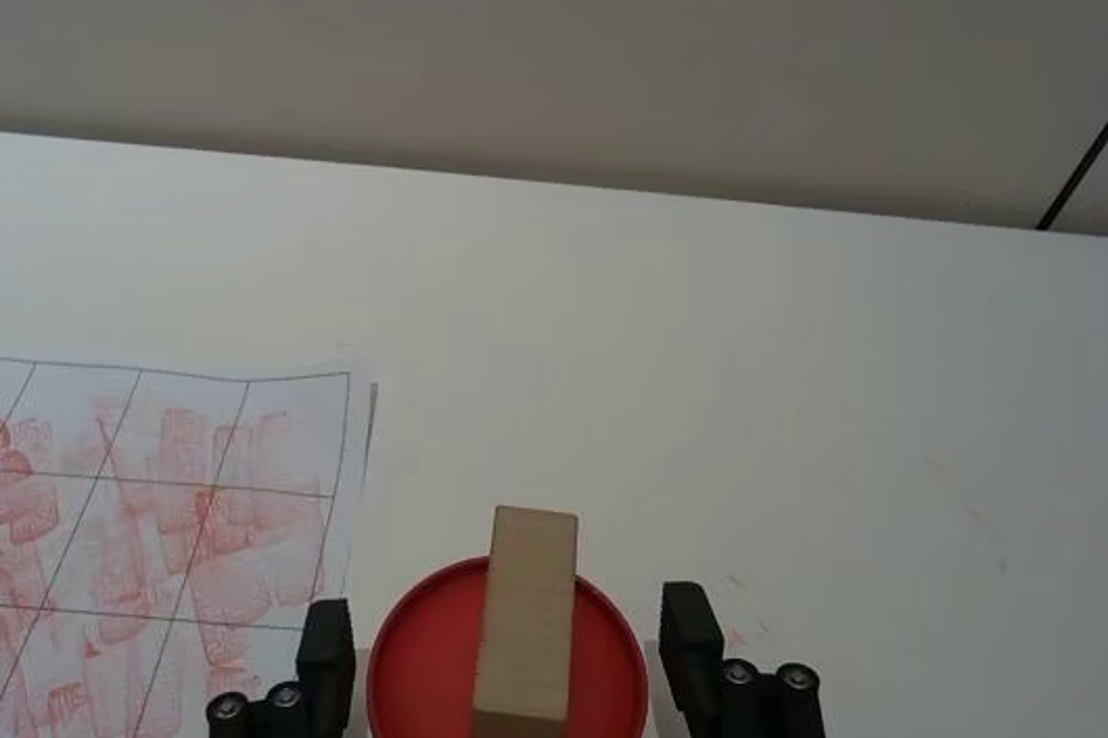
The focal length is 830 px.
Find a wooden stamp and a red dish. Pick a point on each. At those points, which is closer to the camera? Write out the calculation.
Wooden stamp: pixel (527, 628), depth ≈ 17.0 cm
Red dish: pixel (414, 690), depth ≈ 19.1 cm
Depths: 17.0 < 19.1
Closer: wooden stamp
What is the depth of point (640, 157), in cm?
30.5
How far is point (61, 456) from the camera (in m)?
0.232
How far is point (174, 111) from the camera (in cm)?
31.7
